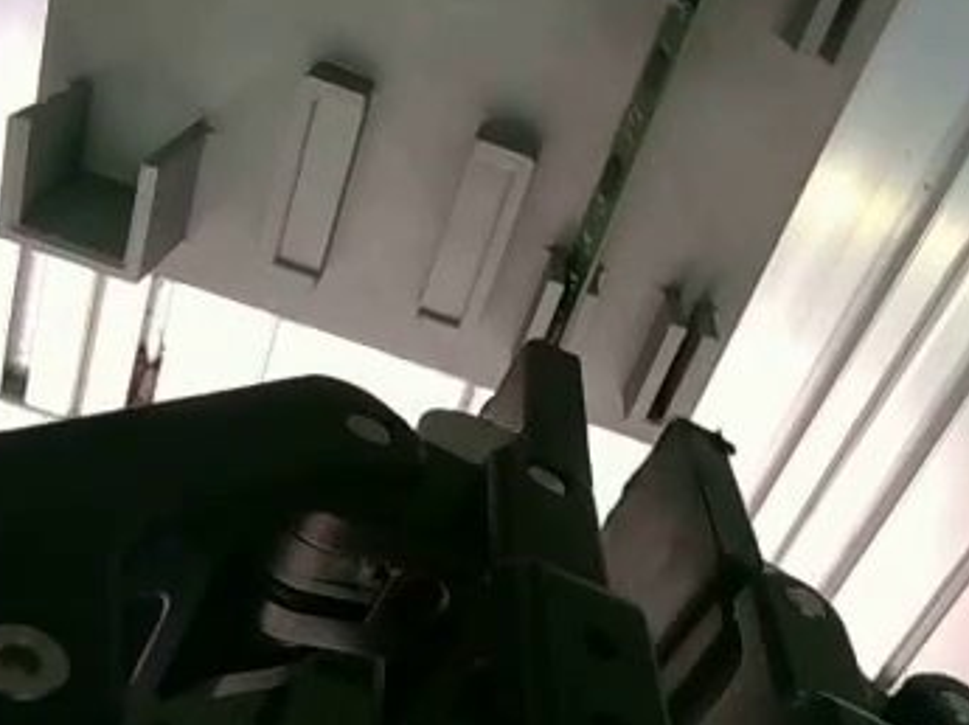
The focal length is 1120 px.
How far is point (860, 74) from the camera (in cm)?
29.2
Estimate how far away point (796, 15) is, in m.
0.283
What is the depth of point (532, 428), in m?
0.128
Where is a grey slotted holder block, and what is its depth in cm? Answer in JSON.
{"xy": [71, 212], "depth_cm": 29.7}
